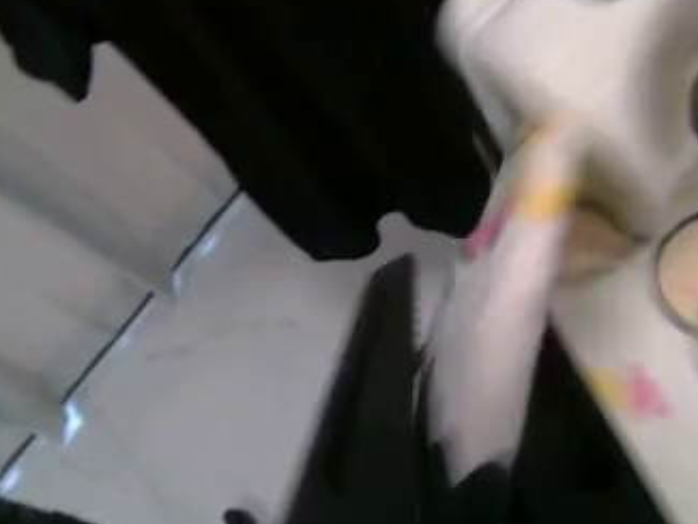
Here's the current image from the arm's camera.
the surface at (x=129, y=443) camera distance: 1.49 meters.
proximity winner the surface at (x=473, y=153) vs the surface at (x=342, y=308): The surface at (x=473, y=153).
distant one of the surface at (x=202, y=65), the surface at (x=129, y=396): The surface at (x=129, y=396).
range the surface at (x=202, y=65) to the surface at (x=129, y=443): 1.01 meters.
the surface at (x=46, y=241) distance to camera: 1.44 meters.
